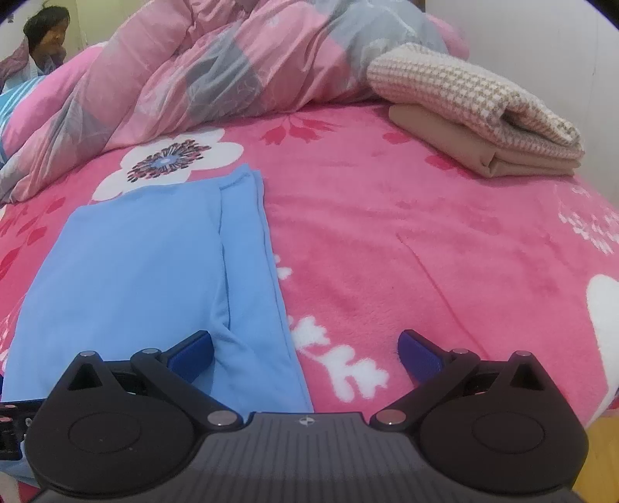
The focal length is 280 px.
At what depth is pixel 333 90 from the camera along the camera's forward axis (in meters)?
0.446

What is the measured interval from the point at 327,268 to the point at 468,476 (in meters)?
0.153

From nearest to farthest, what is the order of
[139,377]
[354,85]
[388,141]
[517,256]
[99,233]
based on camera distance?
[139,377], [517,256], [99,233], [388,141], [354,85]

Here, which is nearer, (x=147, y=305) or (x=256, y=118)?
(x=147, y=305)

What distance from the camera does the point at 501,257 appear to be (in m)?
0.179

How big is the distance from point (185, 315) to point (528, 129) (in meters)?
0.374

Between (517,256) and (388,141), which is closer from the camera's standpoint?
(517,256)

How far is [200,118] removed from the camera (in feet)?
1.394

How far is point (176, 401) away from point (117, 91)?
596 millimetres

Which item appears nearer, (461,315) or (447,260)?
(461,315)

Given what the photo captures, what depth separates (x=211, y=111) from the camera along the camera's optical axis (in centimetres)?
41.8

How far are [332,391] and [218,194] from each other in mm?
188

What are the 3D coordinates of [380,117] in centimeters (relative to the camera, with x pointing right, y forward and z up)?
(12.3, 42.9, 25.0)

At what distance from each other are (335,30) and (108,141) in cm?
48.2

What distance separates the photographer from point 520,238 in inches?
7.58

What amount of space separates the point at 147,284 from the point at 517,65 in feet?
5.047

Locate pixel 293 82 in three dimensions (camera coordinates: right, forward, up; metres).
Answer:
(-0.024, 0.418, 0.310)

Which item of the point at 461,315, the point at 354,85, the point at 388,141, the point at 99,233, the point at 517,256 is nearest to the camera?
the point at 461,315

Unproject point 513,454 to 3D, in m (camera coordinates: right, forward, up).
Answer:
(0.039, 0.036, -0.036)

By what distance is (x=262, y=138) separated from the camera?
0.385 m

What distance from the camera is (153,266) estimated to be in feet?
0.595

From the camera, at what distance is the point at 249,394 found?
11.5 cm

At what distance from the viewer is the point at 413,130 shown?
0.362 metres
